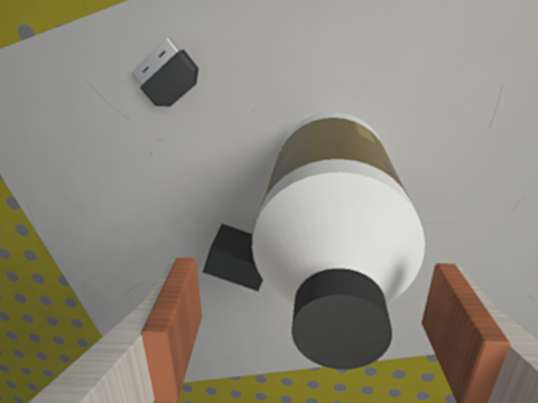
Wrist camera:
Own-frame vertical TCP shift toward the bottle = up
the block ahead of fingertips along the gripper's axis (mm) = 104
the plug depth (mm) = 223
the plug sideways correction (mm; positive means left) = +82
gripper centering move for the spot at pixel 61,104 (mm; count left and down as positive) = +159, -31
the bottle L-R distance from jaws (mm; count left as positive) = -8
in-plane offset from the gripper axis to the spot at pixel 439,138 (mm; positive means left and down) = -85, -16
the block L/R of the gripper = left
